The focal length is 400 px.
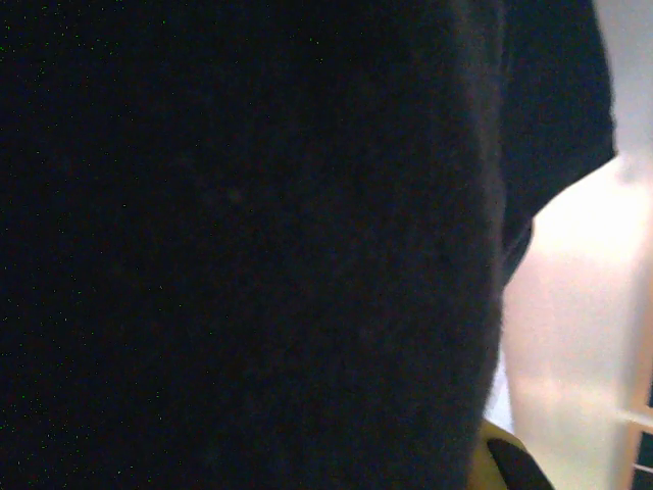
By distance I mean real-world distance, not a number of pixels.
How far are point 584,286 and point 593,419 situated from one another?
186 mm

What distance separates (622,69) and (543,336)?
23.2 centimetres

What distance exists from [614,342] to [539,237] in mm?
120

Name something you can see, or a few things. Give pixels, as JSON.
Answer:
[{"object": "black t-shirt", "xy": [245, 235]}]

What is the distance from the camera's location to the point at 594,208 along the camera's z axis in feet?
0.87

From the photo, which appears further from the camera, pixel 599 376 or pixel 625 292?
pixel 599 376

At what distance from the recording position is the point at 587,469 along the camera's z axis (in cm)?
46.5

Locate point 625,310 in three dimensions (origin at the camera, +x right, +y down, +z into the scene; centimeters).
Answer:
(23.0, 4.8, 30.4)

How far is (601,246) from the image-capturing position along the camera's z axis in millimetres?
280

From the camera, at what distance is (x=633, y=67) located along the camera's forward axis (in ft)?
0.68

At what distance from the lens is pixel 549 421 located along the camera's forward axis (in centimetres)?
44.0

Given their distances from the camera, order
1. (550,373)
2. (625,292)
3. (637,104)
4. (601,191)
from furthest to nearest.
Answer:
(550,373) → (625,292) → (601,191) → (637,104)

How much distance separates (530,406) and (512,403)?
0.02 metres

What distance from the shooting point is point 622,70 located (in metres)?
0.21

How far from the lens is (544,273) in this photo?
317 millimetres

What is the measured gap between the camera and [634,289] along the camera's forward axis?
0.29 m

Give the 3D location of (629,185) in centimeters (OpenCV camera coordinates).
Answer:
(18.7, -3.8, 24.6)

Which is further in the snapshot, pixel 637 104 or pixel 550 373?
pixel 550 373
